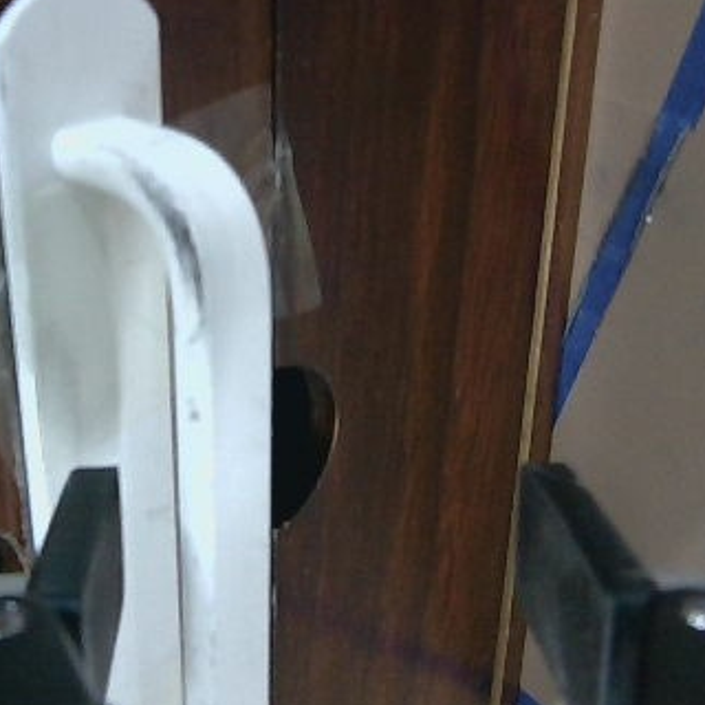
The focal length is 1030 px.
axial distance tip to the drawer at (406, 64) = 6.2 cm
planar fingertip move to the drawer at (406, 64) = 2.0 cm to the right and 6.6 cm up
